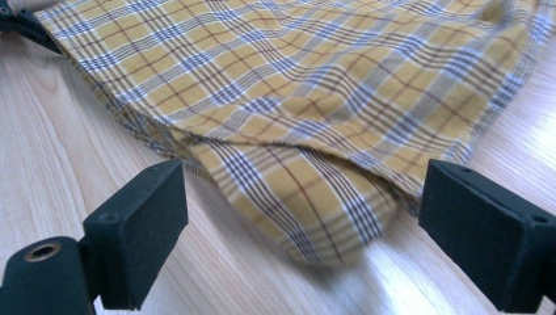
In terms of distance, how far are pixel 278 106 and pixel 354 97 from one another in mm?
46

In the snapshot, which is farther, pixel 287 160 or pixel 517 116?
pixel 517 116

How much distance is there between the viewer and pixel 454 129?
0.16 m

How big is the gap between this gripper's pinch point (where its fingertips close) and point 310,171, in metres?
0.02

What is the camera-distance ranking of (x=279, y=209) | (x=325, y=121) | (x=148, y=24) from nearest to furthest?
(x=279, y=209), (x=325, y=121), (x=148, y=24)

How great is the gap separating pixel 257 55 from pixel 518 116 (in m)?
0.17

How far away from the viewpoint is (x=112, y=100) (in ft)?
0.58

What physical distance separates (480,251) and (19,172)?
9.88 inches

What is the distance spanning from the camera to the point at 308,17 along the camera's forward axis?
9.41 inches

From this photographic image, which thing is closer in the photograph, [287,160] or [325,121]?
[287,160]

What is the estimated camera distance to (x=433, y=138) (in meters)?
0.16

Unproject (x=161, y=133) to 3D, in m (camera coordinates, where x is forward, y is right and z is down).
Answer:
(0.168, -0.068, -0.014)

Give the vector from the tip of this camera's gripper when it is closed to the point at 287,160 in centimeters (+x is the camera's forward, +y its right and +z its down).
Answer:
(2.4, -0.4, -0.5)

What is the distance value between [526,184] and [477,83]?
0.199ft

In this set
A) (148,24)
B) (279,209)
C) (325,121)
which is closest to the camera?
(279,209)

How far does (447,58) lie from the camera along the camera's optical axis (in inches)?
6.53

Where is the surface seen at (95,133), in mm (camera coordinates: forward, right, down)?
(203, -131, -17)

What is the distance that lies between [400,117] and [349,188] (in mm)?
60

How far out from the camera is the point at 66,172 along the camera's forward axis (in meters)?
0.18

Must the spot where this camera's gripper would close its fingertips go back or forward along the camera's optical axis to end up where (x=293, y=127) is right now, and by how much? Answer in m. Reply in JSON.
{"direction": "forward", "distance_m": 0.037}

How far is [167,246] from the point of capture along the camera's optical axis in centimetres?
8.2

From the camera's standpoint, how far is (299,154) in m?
0.14

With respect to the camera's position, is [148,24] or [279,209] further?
[148,24]

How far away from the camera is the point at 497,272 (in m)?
0.07

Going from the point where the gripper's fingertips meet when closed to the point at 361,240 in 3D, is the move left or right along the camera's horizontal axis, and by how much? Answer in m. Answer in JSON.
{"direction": "right", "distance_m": 0.029}

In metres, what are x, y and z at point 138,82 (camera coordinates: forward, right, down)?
(0.177, -0.087, -0.047)

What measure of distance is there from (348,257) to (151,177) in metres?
0.09
